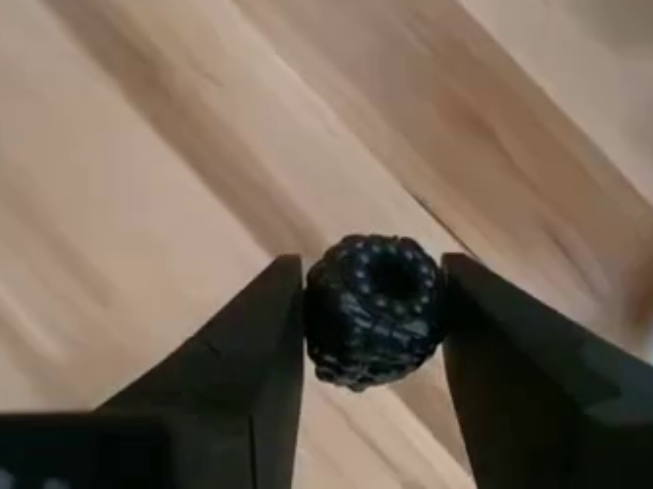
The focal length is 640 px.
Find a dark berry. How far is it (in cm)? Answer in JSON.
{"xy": [370, 311], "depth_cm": 9.1}
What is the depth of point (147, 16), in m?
0.18
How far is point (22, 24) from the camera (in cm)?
19.3
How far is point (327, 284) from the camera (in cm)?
9.4
